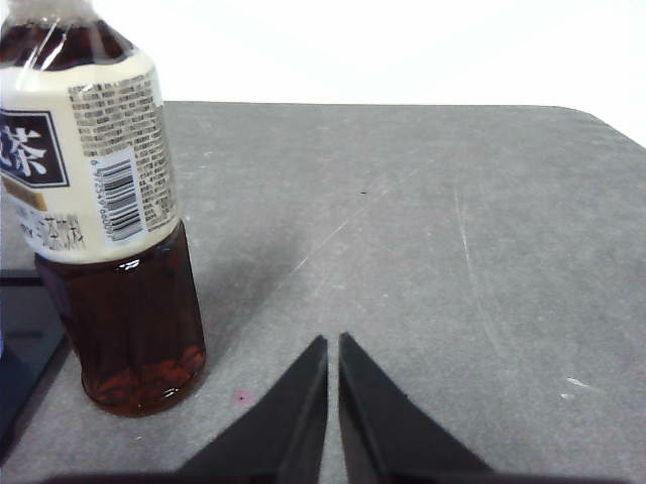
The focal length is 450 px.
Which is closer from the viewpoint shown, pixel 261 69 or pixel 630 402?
pixel 630 402

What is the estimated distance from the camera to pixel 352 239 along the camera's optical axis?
0.38 metres

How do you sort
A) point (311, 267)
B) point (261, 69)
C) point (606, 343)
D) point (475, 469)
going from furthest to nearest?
point (261, 69) > point (311, 267) > point (606, 343) > point (475, 469)

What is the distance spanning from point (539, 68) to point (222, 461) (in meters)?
0.73

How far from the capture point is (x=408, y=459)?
0.07 m

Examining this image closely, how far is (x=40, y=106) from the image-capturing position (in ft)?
0.48

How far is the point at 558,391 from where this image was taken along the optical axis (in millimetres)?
259

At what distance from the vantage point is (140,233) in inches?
7.32

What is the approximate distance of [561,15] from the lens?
0.62m

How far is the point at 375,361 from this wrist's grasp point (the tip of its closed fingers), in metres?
0.16

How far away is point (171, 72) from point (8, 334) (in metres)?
0.48

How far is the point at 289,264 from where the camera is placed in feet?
1.15

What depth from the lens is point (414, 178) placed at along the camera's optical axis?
19.06 inches

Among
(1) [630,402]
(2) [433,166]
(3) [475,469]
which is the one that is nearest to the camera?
(3) [475,469]

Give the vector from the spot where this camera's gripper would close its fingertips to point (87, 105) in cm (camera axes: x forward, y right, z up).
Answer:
(2.9, -8.2, 7.5)

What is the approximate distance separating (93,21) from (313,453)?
158 millimetres

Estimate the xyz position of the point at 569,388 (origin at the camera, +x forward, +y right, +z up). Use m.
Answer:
(0.262, 0.136, -0.085)

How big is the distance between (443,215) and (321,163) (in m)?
0.16

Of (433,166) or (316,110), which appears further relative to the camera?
(316,110)

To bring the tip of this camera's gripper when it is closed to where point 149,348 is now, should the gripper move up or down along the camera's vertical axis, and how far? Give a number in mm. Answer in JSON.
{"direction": "down", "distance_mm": 22}

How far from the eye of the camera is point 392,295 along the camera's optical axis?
1.062ft

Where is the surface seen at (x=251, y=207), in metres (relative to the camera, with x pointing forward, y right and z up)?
(0.421, -0.073, 0.031)

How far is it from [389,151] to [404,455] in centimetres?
49.8

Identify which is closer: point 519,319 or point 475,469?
point 475,469

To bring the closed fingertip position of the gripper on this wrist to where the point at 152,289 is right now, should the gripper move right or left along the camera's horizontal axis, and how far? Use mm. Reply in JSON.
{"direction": "left", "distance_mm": 80}

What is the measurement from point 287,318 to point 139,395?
0.333 ft

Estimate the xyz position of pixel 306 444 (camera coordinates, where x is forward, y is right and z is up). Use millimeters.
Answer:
(85, -5, -38)
